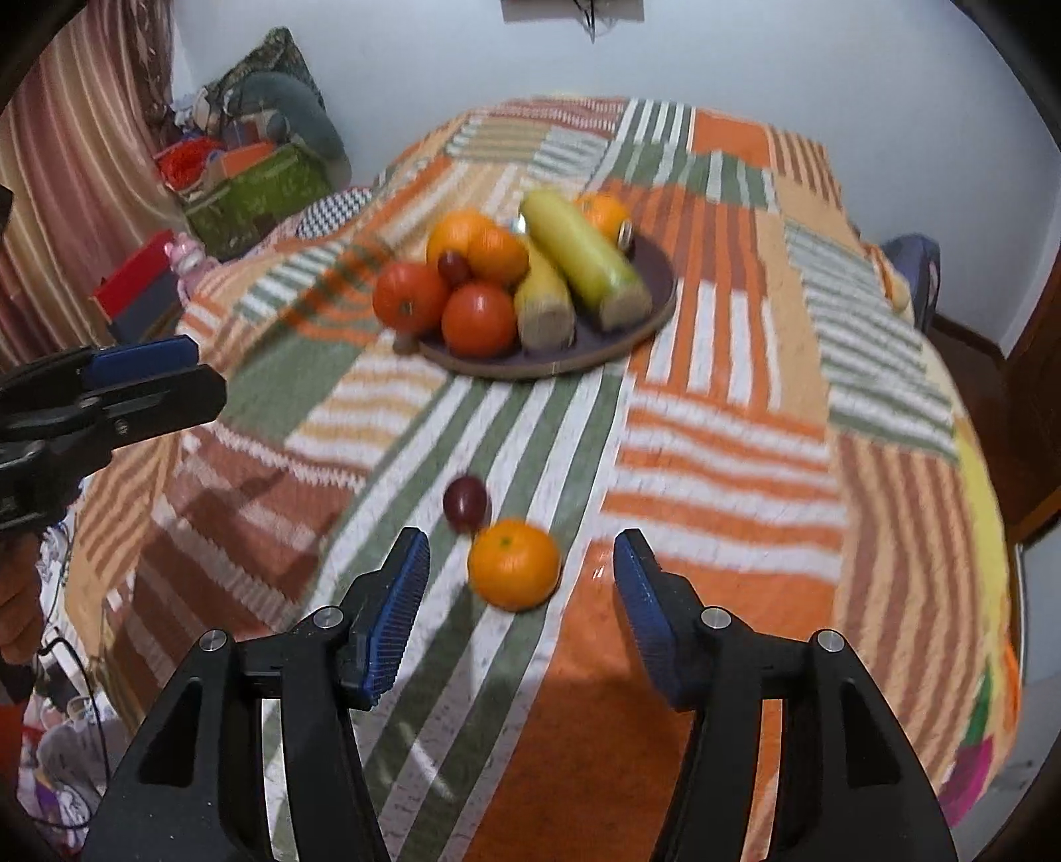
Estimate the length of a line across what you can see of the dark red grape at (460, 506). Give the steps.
Physical span ~ 2.1 cm
Opposite edges: (443, 513), (489, 496)
Span in the image = sqrt((489 - 443)**2 + (513 - 496)**2) = 49 px
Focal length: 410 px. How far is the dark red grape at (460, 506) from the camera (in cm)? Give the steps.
Depth = focal length * physical span / span in the image = 410 * 2.1 / 49 = 17.6 cm
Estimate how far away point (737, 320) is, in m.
0.232
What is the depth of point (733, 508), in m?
0.156
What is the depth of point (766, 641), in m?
0.067
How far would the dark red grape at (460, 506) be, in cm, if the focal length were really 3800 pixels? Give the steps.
Depth = focal length * physical span / span in the image = 3800 * 2.1 / 49 = 162.9 cm
